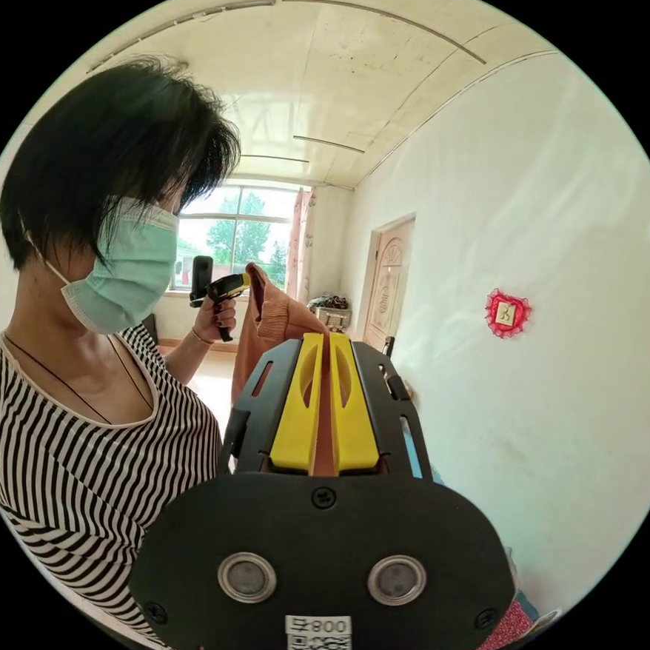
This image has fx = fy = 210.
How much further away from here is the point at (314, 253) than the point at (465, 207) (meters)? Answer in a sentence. The gap is 2.76 m.
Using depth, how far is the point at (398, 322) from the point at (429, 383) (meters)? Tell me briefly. About 0.81 m apart.
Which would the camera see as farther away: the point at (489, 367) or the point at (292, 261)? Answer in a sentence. The point at (292, 261) is deeper.
